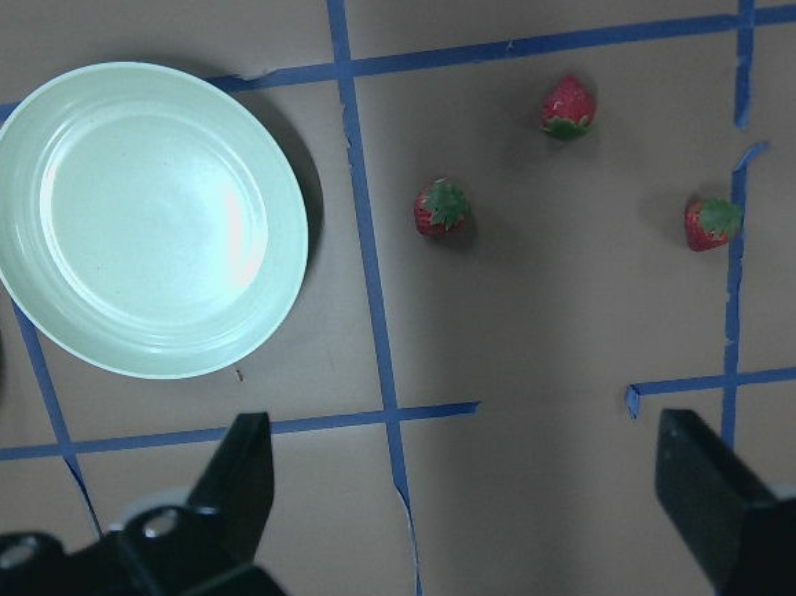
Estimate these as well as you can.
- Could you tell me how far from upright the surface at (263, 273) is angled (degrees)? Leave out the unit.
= 69
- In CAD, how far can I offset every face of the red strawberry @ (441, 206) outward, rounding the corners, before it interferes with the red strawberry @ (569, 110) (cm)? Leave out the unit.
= 6
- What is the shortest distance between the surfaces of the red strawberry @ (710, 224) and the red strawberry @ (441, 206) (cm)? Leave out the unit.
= 13
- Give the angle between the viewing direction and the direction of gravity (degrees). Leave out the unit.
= 21
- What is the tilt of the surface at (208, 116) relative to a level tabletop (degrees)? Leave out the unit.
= 22
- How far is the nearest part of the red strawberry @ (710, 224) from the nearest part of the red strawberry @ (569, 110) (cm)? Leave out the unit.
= 8
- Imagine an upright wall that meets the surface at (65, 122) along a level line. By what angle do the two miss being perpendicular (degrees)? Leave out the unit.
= 25
